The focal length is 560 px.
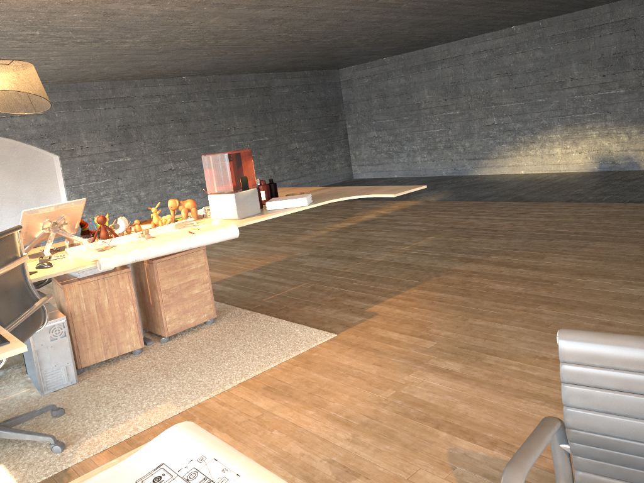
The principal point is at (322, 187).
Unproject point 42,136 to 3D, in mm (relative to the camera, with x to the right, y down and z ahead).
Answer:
(-4384, -806, 8706)

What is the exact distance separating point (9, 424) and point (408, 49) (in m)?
9.64

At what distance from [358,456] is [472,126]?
9.20 metres

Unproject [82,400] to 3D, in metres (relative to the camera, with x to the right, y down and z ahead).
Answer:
(-1.29, 1.14, 2.98)

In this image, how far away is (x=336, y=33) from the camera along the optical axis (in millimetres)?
7752

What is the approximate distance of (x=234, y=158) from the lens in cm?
415

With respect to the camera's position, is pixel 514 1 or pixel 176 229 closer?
pixel 176 229

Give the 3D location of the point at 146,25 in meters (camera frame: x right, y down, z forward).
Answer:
(-1.76, -1.63, 5.58)

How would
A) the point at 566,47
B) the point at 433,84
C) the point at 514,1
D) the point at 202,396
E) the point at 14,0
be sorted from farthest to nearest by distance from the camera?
1. the point at 433,84
2. the point at 566,47
3. the point at 514,1
4. the point at 14,0
5. the point at 202,396

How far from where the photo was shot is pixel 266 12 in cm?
574

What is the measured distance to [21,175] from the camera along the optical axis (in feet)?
28.9

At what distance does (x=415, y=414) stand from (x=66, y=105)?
27.2 ft

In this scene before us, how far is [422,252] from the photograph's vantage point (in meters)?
5.12

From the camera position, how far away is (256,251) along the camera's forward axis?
6.19 m

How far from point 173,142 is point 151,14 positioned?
523 cm

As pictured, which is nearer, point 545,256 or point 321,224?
point 545,256

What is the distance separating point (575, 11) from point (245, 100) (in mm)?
6176

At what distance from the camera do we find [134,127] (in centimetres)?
970

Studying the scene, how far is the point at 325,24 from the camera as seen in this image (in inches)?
273

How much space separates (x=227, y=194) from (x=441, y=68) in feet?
26.7

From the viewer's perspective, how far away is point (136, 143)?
9.71m

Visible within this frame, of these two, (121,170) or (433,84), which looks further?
(433,84)

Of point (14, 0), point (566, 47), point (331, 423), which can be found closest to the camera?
point (331, 423)
